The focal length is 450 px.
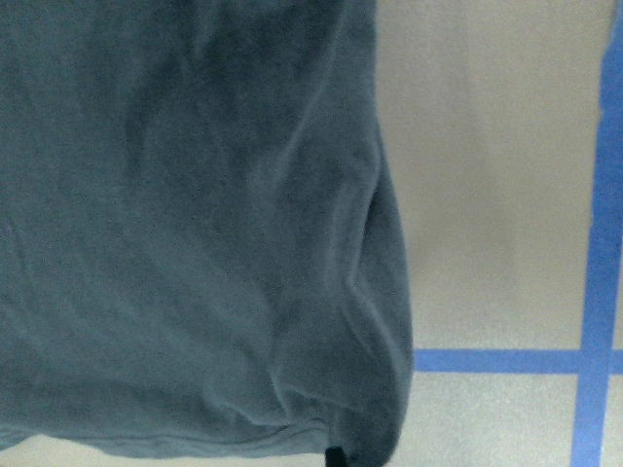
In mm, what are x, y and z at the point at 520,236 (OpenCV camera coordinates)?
(69, 2, 150)

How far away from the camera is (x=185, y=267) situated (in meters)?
0.172

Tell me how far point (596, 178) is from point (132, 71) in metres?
0.155

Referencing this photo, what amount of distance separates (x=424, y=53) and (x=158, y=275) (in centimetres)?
12.5

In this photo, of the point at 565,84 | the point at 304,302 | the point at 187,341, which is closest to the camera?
the point at 565,84

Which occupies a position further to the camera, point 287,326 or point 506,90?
point 287,326

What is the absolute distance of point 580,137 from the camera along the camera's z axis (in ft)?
0.449

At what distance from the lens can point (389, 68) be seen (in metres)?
0.141

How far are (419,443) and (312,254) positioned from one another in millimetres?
95

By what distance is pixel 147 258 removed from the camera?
0.175 meters

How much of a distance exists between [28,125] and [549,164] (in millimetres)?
184

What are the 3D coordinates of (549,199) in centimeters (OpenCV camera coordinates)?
(7.6, -1.0, 14.4)

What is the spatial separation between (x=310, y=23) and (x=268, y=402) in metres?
0.138

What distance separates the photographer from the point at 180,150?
15.8cm

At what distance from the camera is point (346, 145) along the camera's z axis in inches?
5.70

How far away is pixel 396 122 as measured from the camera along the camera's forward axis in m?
0.146

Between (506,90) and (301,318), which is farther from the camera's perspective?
(301,318)

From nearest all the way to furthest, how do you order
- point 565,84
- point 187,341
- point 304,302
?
point 565,84 < point 304,302 < point 187,341

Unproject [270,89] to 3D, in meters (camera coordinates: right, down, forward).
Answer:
(-0.014, -0.046, 0.145)

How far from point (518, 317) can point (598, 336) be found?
2.7 centimetres

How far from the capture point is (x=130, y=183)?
16.7 centimetres

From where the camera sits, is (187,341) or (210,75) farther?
(187,341)

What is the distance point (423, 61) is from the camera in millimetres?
138
